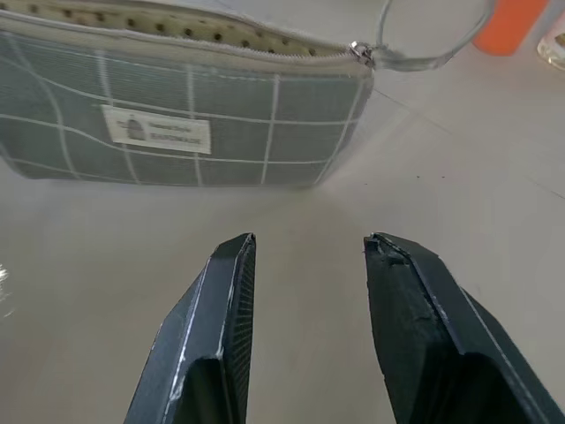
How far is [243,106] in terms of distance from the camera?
0.189 meters

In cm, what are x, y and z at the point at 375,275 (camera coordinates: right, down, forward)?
(2.4, 1.6, 8.6)

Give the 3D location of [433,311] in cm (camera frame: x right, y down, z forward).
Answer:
(2.8, 1.8, 6.2)

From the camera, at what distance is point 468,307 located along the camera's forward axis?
0.205 feet

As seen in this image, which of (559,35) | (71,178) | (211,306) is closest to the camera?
(211,306)

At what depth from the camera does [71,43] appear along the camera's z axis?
0.527 feet

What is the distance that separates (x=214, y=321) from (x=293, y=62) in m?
0.151

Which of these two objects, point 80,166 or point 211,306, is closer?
point 211,306

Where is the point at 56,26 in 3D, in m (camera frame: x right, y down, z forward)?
(-0.101, -0.085, 0.157)

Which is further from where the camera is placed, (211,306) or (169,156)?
(169,156)

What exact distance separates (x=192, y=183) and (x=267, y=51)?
0.344 ft

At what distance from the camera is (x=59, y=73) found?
17.1 cm

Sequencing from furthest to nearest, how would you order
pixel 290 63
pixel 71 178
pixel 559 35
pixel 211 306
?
pixel 559 35 > pixel 71 178 > pixel 290 63 > pixel 211 306

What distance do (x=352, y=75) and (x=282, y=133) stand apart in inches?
2.04

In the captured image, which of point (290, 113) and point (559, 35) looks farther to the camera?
point (559, 35)

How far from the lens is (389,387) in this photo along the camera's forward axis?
7.4 cm

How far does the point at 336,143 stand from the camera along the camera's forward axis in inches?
8.96

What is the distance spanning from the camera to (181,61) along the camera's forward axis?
6.60 inches

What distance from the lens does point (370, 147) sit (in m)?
0.305

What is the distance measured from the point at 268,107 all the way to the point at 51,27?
10.8 centimetres

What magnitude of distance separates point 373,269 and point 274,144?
144 mm

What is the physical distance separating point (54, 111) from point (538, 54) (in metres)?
0.457

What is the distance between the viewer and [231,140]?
0.687ft
